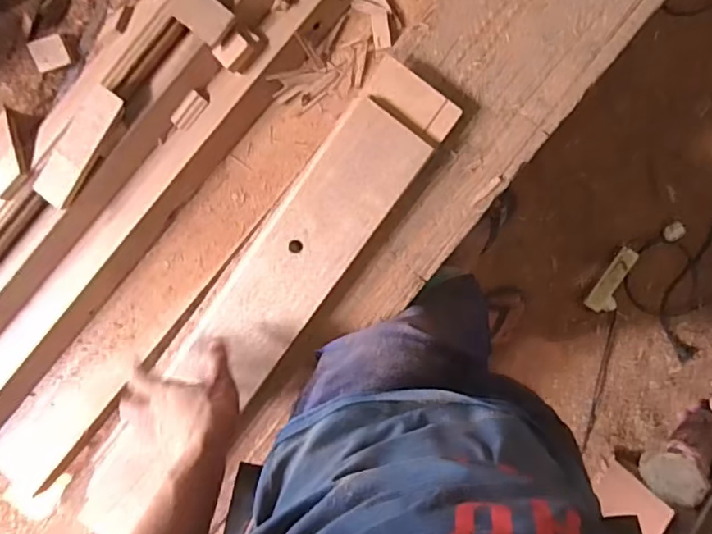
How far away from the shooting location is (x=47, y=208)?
0.791 m

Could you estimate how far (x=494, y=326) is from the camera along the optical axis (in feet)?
4.359

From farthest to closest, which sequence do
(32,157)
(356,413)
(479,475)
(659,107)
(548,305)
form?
(548,305)
(659,107)
(32,157)
(356,413)
(479,475)

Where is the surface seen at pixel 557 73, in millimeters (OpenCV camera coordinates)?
(220, -211, 600)

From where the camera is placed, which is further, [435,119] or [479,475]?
[435,119]

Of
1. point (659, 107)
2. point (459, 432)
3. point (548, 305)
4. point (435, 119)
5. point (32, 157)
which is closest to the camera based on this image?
point (459, 432)

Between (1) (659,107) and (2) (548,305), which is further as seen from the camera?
(2) (548,305)

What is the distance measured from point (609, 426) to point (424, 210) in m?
0.935

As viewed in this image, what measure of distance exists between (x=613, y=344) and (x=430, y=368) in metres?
0.867

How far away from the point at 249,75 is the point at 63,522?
25.84 inches

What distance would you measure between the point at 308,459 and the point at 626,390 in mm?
1044

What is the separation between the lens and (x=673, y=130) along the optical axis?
1162 mm

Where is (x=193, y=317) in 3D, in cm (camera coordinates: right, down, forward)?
(-20.0, 6.3, 76.3)

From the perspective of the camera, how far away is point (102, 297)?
0.790m

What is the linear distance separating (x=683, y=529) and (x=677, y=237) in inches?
35.18

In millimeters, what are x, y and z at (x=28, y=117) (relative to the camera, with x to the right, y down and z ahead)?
(-435, -202, 839)

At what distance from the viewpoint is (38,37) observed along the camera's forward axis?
828 mm

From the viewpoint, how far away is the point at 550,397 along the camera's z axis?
1308 millimetres

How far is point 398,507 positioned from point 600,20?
1.709 feet

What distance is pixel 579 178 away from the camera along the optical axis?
124.8 cm

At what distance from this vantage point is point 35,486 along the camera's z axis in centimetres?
84.2

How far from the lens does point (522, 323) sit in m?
1.315

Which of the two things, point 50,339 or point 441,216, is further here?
point 50,339
